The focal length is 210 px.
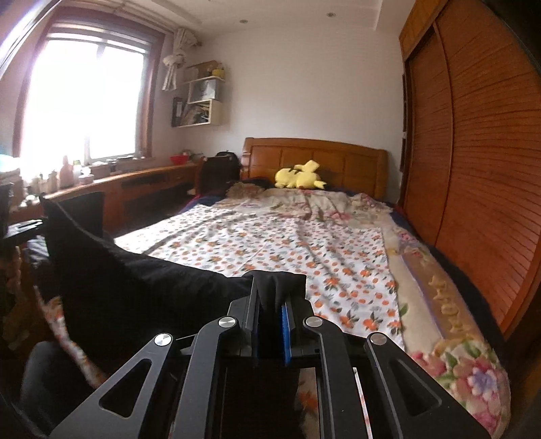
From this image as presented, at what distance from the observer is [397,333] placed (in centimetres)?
38.0

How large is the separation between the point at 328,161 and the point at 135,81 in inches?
89.89

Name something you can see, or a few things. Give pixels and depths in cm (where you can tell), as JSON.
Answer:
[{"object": "wooden headboard", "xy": [314, 152], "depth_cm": 192.0}, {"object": "slatted wardrobe", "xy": [480, 169]}]

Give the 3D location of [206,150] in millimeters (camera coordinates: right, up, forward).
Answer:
(-787, 976, 2328)

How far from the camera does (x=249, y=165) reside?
212.1 centimetres

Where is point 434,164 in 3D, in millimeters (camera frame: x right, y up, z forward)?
(994, 396, 924)

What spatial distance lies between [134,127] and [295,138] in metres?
1.749

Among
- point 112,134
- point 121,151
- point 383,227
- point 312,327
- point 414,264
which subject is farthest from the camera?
point 121,151

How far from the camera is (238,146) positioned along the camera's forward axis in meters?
2.201

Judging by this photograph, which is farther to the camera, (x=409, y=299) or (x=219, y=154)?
(x=219, y=154)

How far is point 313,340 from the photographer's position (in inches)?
2.85

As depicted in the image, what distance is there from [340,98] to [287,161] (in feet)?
2.946

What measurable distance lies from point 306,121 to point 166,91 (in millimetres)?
1665

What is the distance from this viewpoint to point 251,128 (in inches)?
82.54

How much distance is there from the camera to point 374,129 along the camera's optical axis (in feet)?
5.685

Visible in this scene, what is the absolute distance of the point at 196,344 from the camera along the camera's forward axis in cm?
6.3

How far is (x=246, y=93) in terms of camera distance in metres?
1.968

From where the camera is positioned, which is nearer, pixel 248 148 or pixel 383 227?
pixel 383 227
